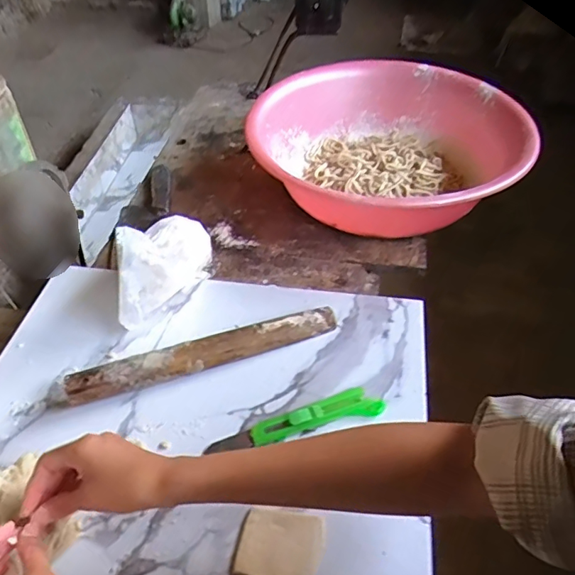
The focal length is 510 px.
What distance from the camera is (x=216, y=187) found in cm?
88.0

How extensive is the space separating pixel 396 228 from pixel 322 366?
23.3cm

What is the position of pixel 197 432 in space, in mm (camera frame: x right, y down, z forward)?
(-94, 151, 531)

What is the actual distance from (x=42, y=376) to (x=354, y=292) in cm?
39.2

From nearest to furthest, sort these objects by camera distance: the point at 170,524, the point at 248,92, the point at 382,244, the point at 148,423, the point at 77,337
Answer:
the point at 170,524 → the point at 148,423 → the point at 77,337 → the point at 382,244 → the point at 248,92

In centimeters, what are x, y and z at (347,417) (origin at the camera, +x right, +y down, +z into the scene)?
(6.3, 13.7, 53.5)

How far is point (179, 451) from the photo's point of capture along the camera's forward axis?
20.51 inches

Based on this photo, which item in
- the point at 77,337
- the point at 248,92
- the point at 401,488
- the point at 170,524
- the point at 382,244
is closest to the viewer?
the point at 401,488

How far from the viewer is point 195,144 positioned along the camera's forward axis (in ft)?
3.13

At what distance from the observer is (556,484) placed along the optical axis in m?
0.28

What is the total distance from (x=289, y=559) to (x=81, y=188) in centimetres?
195.4

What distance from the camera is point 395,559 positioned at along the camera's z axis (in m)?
0.44

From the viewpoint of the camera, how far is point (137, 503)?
37.4 cm

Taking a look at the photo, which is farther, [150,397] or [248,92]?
[248,92]

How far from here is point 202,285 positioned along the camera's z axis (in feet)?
2.19

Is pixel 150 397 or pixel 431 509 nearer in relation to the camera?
pixel 431 509

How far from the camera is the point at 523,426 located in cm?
30.3

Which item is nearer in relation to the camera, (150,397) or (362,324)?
(150,397)

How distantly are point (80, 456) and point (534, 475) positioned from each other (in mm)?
316

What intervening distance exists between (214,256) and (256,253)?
60 mm

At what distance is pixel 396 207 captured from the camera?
62.6 cm

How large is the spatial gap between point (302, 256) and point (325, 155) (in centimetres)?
24.5

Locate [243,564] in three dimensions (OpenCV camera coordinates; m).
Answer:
(-0.038, 0.241, 0.443)
